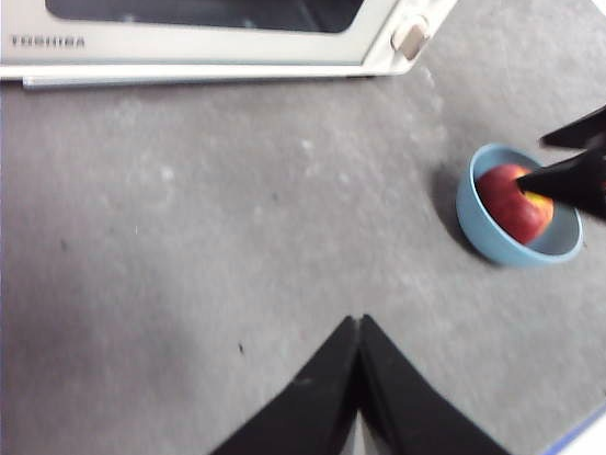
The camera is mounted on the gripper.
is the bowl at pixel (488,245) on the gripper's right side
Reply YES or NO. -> YES.
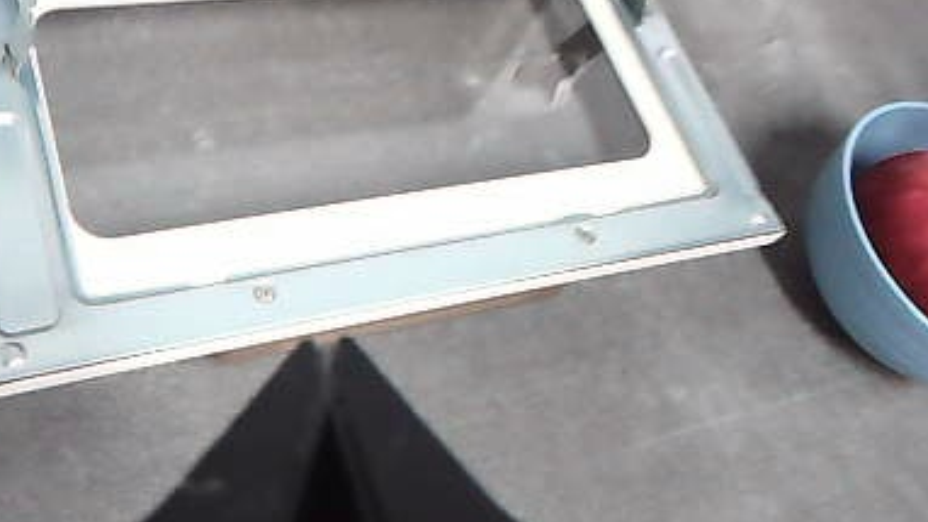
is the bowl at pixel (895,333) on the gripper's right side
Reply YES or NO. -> YES.
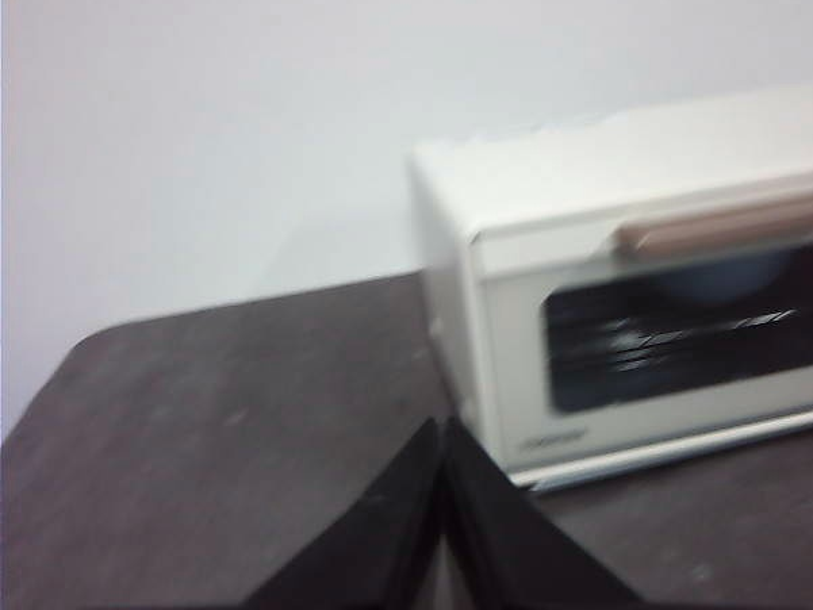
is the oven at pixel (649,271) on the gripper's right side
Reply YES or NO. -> YES.
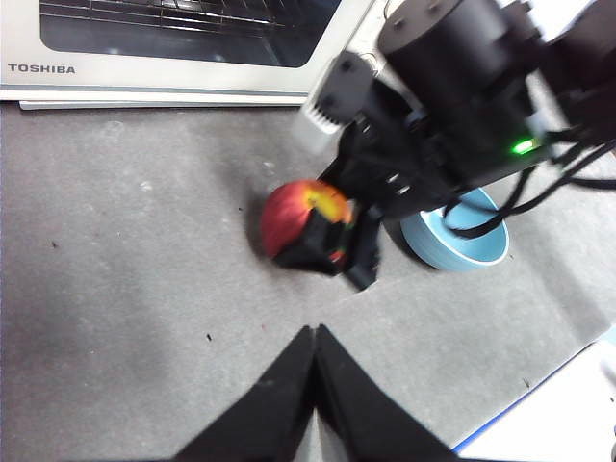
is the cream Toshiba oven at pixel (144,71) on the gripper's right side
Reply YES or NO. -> NO.
